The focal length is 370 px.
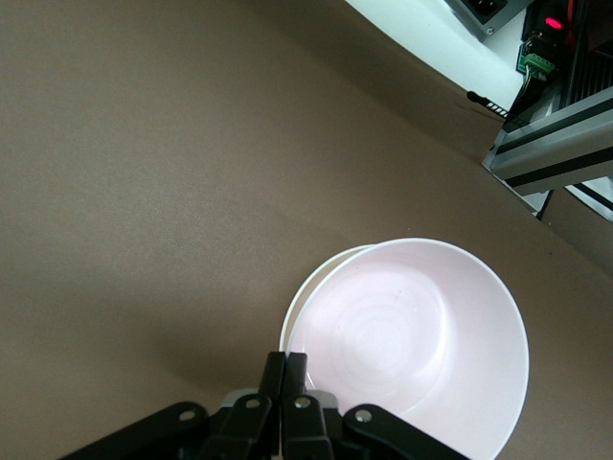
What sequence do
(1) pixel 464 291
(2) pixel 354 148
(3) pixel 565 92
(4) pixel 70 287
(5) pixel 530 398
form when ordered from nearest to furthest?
(1) pixel 464 291 < (4) pixel 70 287 < (2) pixel 354 148 < (5) pixel 530 398 < (3) pixel 565 92

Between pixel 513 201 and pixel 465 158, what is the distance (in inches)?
2.17

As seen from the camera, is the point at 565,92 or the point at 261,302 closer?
the point at 261,302

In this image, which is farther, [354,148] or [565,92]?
[565,92]

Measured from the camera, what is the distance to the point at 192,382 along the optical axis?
220mm

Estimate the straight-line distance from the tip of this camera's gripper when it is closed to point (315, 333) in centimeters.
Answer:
3.9

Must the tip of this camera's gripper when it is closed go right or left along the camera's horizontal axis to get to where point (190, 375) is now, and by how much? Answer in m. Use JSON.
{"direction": "left", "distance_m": 0.061}

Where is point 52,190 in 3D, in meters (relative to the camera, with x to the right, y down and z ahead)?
(-0.147, -0.025, 0.210)

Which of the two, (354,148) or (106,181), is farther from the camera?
(354,148)

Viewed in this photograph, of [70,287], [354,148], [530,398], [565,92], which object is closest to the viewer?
[70,287]

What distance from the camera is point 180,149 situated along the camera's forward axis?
0.231 m

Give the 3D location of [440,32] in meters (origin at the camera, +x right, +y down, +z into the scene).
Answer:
(0.108, -0.168, 0.306)

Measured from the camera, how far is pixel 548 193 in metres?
0.304

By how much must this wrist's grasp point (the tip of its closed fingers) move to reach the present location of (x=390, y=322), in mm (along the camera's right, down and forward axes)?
(55, -13, 41)

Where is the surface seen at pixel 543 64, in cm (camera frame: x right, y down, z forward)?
(20.4, -14.8, 32.1)

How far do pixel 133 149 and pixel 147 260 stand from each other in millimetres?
68

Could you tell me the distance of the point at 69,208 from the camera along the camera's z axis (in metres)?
0.211

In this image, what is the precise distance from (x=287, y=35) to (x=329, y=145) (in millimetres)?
82

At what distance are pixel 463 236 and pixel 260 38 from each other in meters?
0.204

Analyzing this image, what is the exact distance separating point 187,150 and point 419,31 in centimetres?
21.2

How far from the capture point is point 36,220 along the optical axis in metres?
0.206

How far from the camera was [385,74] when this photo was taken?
277 millimetres

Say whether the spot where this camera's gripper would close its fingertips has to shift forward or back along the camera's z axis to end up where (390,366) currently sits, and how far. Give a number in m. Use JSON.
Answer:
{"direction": "forward", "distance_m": 0.042}

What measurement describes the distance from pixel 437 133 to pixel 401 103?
0.036 m

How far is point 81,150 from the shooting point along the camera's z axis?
216 mm

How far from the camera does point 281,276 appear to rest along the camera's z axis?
0.788 feet

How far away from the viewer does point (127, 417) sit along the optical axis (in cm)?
20.9
